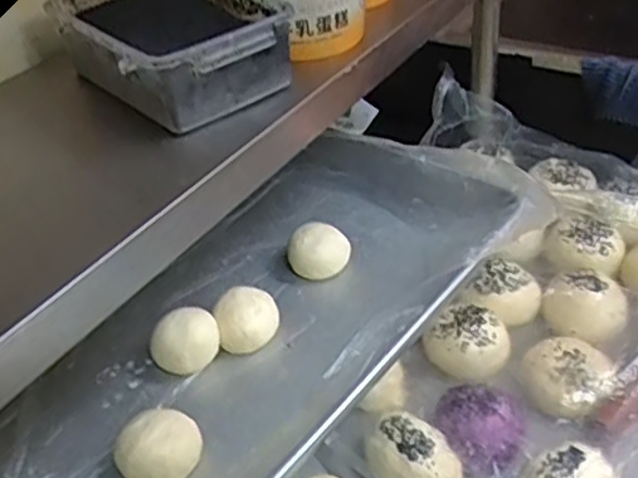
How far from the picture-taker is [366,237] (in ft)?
2.297

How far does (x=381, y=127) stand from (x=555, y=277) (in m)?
0.510

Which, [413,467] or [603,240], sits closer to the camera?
[413,467]

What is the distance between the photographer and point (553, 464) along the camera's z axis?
56.6 cm

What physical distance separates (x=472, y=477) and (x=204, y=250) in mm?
326

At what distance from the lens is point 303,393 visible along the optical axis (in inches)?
21.17

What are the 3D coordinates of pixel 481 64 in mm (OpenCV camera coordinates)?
(236, -254, 1016)

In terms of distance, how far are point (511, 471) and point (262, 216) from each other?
0.342 m

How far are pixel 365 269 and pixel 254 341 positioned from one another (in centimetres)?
14.3

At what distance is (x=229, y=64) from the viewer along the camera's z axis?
1.837 ft

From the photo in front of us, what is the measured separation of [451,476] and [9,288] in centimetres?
38.1

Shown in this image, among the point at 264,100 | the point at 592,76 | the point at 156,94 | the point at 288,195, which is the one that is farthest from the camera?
the point at 592,76

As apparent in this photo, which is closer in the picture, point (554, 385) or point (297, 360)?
point (297, 360)

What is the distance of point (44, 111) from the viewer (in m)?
0.636

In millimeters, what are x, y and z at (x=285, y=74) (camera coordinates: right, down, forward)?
(-29, -141, 606)

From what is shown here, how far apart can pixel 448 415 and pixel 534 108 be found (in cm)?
57.7

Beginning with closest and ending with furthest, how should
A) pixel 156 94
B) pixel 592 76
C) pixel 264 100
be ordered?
pixel 156 94 → pixel 264 100 → pixel 592 76

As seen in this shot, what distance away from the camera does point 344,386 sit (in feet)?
1.724

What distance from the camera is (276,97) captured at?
24.31 inches

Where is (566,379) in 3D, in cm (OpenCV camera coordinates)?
(22.9, 12.9, 64.6)

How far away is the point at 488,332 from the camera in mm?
697

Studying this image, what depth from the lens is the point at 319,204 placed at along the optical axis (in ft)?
2.447

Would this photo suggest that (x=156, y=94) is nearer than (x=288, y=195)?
Yes
